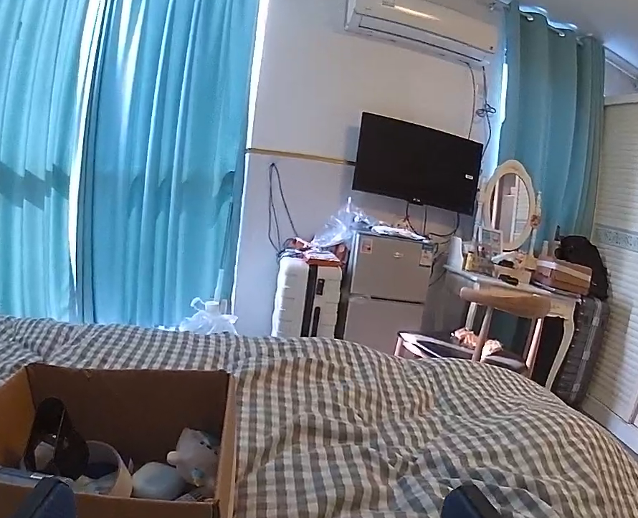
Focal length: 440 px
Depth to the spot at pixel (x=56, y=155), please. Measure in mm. about 1882 millimeters
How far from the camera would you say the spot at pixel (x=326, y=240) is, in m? about 2.242 meters
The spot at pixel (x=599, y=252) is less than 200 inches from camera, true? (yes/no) yes
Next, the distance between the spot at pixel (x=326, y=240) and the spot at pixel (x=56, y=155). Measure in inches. about 56.0 inches
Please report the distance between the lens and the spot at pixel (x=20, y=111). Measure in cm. about 142.5 centimeters
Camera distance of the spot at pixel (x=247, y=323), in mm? about 2416 millimeters
